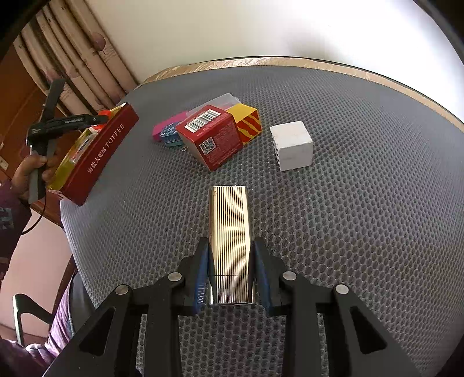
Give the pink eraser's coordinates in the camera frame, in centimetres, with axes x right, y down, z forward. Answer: (-11.3, -9.0, 24.1)
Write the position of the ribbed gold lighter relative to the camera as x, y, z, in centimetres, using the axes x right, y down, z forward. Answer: (0.0, 5.4, 9.7)
